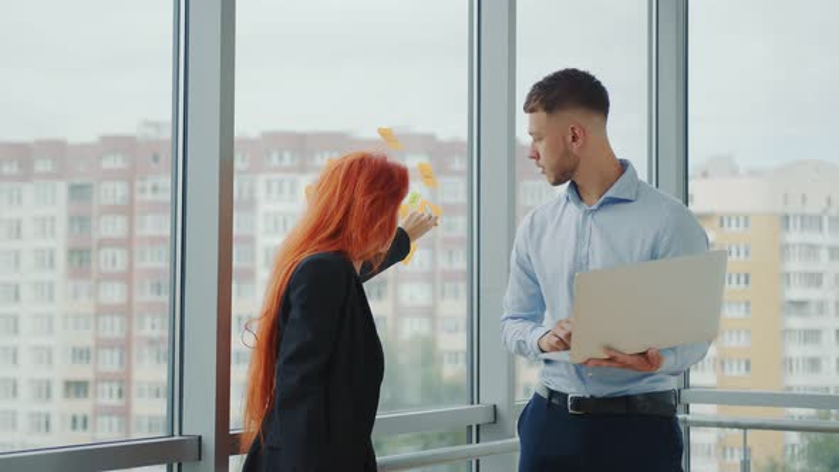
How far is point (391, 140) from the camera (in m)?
3.592
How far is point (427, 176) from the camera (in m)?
3.735
